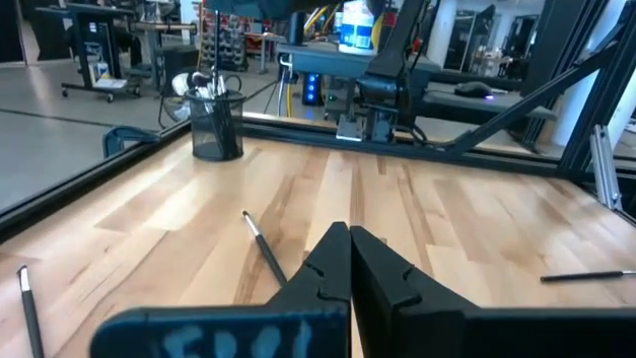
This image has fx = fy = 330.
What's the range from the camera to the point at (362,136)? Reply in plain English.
The depth at the point at (362,136) is 62.9 cm.

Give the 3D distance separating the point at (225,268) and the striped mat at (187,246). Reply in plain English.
The camera can't see the striped mat from here.

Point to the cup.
(216,124)

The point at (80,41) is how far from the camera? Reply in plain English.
Relative to the camera, the point at (80,41) sits at a depth of 350.0 cm.

